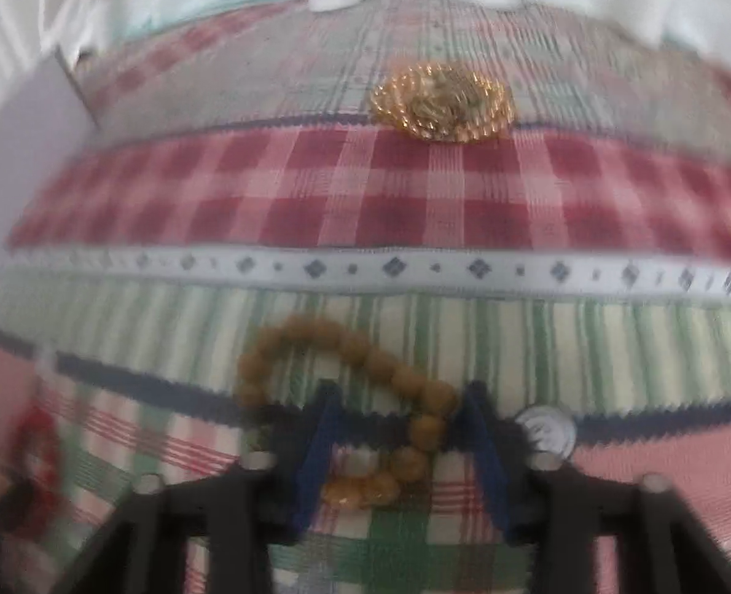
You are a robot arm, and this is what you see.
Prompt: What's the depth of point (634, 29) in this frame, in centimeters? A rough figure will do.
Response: That's 23 cm.

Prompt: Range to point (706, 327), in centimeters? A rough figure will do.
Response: It's 11 cm away.

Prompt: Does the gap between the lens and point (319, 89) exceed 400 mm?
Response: no

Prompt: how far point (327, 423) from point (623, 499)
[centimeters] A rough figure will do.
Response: Roughly 8 cm.

